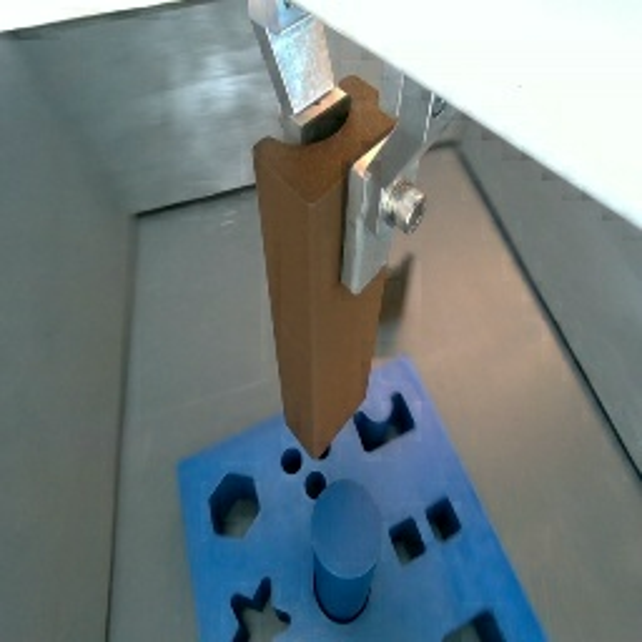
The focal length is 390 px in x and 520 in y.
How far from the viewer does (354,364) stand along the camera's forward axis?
7.91 inches

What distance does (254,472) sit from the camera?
1.102 ft

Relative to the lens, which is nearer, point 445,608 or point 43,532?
point 445,608

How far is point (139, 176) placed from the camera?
1.820 feet

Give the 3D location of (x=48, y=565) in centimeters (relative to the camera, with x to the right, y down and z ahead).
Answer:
(-21.2, 14.6, 31.1)

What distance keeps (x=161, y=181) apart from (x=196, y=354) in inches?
8.79

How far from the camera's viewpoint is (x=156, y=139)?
21.78 inches

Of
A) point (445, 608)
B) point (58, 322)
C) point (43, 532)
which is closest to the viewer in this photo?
point (445, 608)

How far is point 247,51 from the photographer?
561 millimetres

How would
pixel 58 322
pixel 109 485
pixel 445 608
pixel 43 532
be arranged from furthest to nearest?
1. pixel 58 322
2. pixel 109 485
3. pixel 43 532
4. pixel 445 608

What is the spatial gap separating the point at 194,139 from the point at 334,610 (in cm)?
49.1

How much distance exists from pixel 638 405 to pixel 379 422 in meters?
0.259

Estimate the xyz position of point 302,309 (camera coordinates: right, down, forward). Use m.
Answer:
(-0.004, -0.004, 0.151)

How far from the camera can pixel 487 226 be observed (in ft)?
1.752

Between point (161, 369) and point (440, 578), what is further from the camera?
point (161, 369)

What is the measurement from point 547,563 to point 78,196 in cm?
59.5

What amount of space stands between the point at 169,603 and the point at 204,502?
0.255ft

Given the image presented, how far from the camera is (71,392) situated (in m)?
0.384

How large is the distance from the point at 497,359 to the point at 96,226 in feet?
1.641

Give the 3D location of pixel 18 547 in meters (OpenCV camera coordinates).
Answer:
(-0.228, 0.131, 0.302)

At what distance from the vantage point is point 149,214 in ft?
1.867

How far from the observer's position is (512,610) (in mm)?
281

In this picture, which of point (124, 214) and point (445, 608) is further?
point (124, 214)
